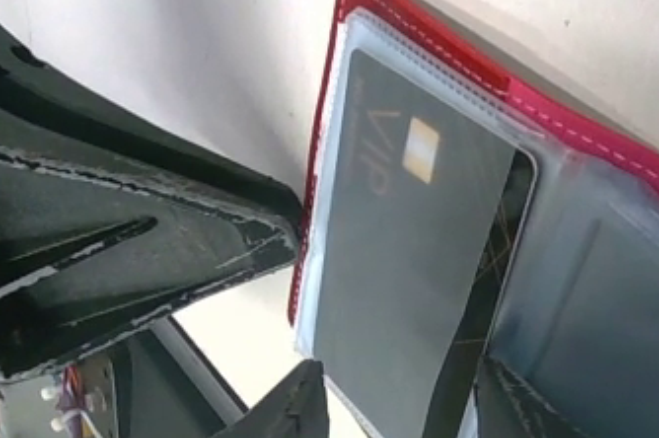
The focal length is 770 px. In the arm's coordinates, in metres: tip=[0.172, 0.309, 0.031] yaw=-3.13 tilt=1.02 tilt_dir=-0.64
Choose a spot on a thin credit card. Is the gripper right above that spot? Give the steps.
Thin credit card: at (433, 192)
Where the gripper would land: (467, 355)
Gap right in the picture ≈ -0.010 m
Gap up in the picture ≈ 0.033 m
Picture right, in the arm's axes = (cos(yaw), sin(yaw)) = (cos(-3.13), sin(-3.13)) = (-1.000, -0.012)
Picture up, in the arm's axes = (-sin(yaw), cos(yaw)) = (0.012, -1.000)
Move = gap right · picture right + gap up · picture up = -0.010 · (-1.000, -0.012) + 0.033 · (0.012, -1.000) = (0.010, -0.033) m
Goal = tip + move = (0.172, 0.309) + (0.010, -0.033) = (0.182, 0.276) m
Distance to move = √(0.010² + (-0.033)²) = 0.034 m
Lined up (within 0.02 m)? 0.034 ≥ 0.02, so no
